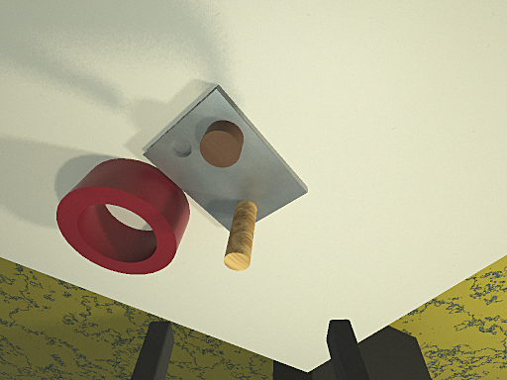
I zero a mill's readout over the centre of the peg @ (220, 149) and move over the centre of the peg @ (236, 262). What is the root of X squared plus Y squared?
8 centimeters
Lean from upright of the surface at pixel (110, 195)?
90°
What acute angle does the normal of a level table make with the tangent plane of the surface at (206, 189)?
90°
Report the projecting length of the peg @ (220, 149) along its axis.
2 centimeters
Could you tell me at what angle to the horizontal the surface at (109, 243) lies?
90°
